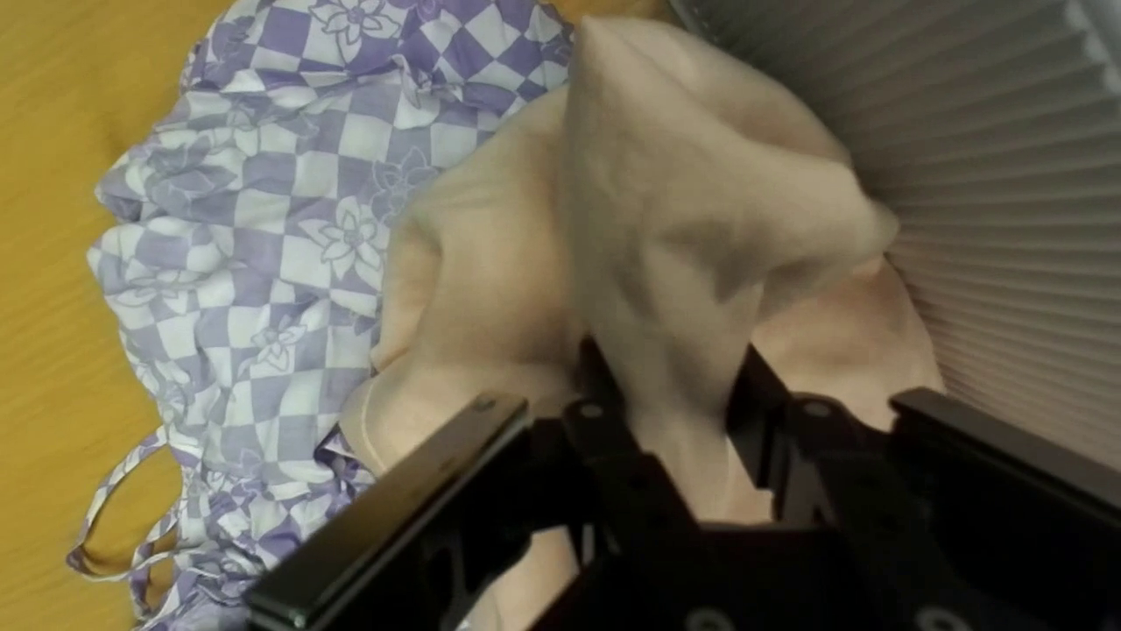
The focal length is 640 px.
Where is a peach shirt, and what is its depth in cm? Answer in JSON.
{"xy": [489, 290], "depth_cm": 17.3}
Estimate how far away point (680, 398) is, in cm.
14.8
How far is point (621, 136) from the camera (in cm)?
13.6
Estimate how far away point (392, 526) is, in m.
0.091
